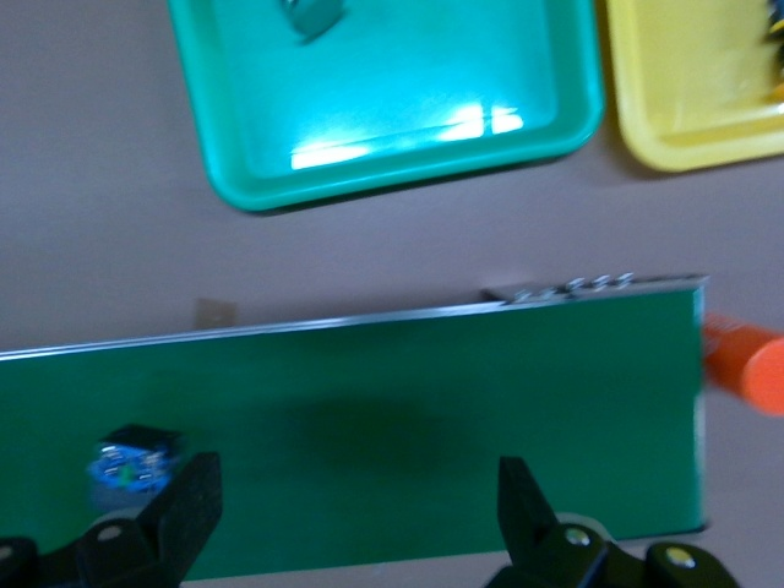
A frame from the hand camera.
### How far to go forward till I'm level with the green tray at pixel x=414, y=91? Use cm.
17.2

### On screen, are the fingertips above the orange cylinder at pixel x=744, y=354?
no

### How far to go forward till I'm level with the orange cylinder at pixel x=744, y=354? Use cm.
10.8

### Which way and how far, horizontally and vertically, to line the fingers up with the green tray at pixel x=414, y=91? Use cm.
2.5 right / 17.7 up

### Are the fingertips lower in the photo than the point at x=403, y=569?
no

